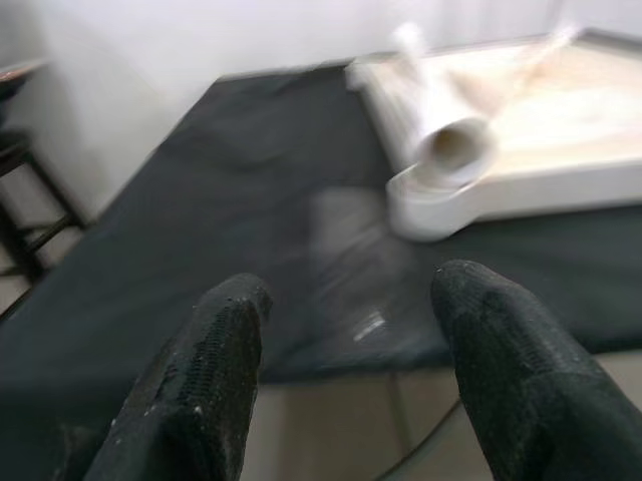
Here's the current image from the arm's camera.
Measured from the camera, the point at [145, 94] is 89 centimetres away.
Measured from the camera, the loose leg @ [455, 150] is 27 centimetres away.
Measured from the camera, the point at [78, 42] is 84 centimetres away.
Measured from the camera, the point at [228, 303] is 8 centimetres away.
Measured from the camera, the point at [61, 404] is 23 centimetres away.
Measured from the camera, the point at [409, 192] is 27 centimetres away.
